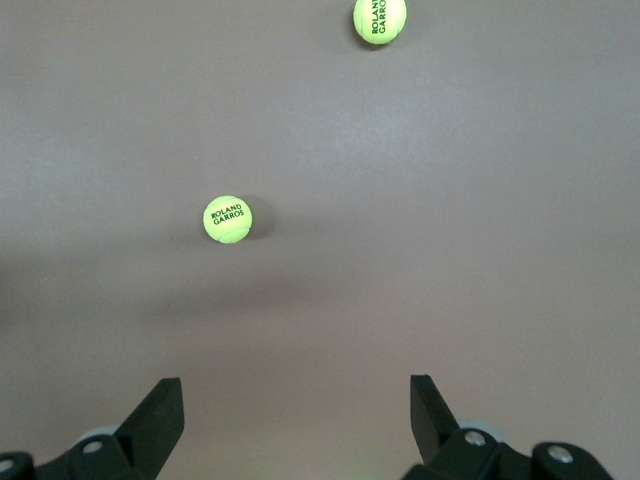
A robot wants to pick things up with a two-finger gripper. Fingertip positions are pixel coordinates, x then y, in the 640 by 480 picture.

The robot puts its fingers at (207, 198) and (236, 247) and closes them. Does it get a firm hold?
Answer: Yes

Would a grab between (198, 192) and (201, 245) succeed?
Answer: No

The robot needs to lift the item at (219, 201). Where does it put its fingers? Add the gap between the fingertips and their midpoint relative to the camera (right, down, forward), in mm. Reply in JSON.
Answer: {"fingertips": [[214, 192], [244, 244]], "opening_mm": 86, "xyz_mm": [-133, -32, 556]}

